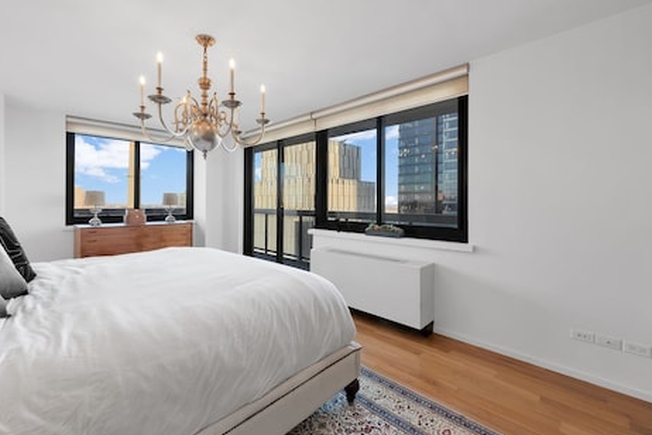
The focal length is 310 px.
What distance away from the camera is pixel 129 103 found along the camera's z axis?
3.29m

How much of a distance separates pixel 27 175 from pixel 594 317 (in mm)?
5606

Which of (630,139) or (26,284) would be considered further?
(630,139)

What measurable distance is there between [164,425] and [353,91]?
315 cm

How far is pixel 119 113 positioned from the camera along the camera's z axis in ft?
11.9

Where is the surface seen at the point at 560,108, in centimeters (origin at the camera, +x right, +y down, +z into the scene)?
(162, -78, 238)

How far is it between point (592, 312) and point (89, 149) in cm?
557

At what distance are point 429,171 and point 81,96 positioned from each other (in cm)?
381

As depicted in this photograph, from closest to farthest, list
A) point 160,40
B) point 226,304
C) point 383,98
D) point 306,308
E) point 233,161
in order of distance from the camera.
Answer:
point 226,304
point 306,308
point 160,40
point 383,98
point 233,161

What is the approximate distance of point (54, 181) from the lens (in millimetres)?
3484

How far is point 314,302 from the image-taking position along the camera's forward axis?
1710mm

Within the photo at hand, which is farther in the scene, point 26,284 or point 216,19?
point 216,19

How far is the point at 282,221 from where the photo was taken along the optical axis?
4.66m

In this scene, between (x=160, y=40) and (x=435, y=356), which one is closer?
(x=160, y=40)

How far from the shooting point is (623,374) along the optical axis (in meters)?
2.27

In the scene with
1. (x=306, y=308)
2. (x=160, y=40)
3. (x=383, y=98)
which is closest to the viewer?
(x=306, y=308)

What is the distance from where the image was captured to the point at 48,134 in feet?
11.2

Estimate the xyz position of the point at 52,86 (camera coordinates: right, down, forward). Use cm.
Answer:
(-279, -133, 273)

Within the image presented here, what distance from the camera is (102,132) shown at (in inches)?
153

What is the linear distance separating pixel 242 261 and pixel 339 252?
1518 mm

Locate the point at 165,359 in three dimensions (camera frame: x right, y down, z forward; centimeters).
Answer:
(-57, 49, 103)

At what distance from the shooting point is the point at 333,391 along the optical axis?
1.74 meters

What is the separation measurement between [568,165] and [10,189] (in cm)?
546
